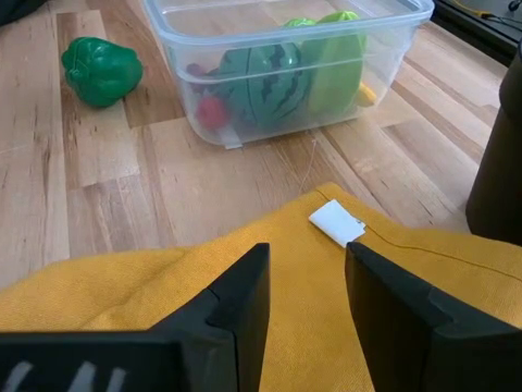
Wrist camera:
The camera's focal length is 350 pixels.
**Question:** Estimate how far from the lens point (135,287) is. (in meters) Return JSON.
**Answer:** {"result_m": 0.160}

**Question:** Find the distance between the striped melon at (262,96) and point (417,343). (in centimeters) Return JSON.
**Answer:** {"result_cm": 18.7}

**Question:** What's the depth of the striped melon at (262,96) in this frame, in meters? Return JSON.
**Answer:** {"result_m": 0.224}

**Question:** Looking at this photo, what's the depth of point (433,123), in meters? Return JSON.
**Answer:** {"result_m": 0.282}

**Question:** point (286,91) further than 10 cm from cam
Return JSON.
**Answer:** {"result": true}

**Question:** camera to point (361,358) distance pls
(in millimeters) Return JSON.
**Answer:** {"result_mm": 149}

